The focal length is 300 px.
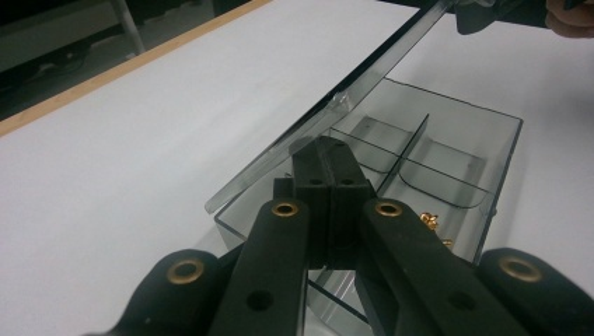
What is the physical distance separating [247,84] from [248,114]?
57mm

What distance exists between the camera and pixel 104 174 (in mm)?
251

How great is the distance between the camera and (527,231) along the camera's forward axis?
0.202m

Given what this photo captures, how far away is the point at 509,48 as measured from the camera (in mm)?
379

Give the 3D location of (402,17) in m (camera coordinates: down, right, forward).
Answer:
(-0.230, 0.164, 0.463)

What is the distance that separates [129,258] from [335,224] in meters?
0.173

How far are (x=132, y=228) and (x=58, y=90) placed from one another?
5.606 ft

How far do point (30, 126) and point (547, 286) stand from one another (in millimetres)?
397

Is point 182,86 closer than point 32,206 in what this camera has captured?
No

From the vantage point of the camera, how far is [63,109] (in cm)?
31.5

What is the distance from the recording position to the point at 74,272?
7.55 inches

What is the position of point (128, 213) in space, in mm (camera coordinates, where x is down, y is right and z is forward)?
(34, -123, 222)

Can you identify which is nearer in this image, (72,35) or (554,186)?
(554,186)

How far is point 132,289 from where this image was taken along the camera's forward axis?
184 mm

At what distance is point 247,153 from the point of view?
10.38 inches

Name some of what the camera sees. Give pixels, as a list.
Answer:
- raised lid (329, 111)

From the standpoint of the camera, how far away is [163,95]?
1.081ft

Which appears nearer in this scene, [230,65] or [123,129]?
[123,129]
